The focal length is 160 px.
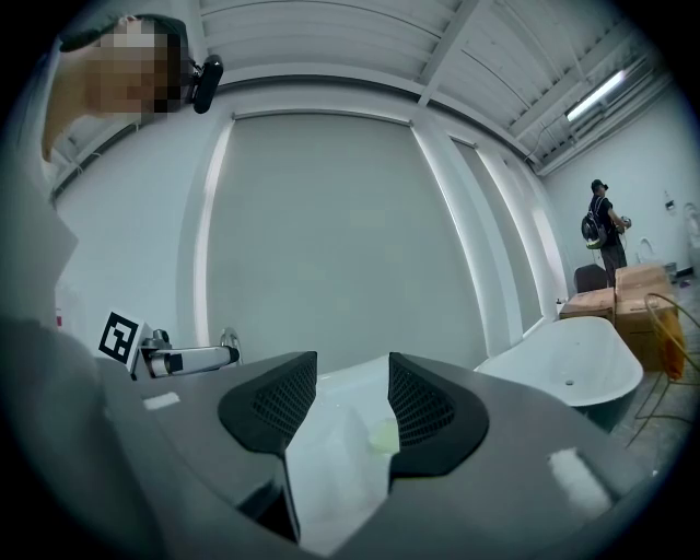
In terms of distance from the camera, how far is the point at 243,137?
84.0cm

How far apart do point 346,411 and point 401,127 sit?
2098 mm

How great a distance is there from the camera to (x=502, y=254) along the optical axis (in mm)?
902

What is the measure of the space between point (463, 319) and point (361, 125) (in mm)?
1701

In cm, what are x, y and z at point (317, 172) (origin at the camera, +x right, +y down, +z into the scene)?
(-20.3, -62.8, 89.6)

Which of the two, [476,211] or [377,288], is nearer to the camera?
[377,288]

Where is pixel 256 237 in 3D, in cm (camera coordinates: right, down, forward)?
(-46.0, -18.4, 72.8)

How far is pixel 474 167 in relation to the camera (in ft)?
4.63

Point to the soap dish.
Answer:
[383,439]

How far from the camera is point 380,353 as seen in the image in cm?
74.3

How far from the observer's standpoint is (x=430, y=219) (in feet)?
3.35

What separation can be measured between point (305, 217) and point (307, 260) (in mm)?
240

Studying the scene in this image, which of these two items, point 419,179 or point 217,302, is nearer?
point 217,302

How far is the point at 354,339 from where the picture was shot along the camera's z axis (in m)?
0.73

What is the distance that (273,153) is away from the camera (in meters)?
0.86

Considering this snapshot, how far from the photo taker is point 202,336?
1.796 feet

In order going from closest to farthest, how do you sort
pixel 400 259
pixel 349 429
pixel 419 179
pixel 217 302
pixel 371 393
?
pixel 349 429
pixel 371 393
pixel 217 302
pixel 400 259
pixel 419 179

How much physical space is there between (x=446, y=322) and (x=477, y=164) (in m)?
1.94
